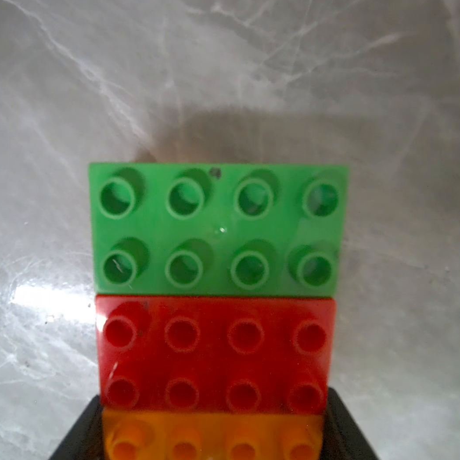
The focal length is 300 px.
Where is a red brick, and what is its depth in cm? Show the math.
Position in the image: (215, 355)
Edges: (98, 353), (330, 357)
Span in the image = sqrt((330 - 98)^2 + (357 - 353)^2) = 232 px
Physical span: about 6.1 cm
Depth = focal length * physical span / span in the image = 300 * 6.1 / 232 = 7.9 cm
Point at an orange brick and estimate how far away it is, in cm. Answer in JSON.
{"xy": [212, 455], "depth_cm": 8.1}
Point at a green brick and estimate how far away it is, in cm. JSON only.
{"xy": [220, 231], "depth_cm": 7.2}
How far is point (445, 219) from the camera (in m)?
0.110
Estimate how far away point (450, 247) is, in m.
0.112
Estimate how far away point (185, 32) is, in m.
0.101
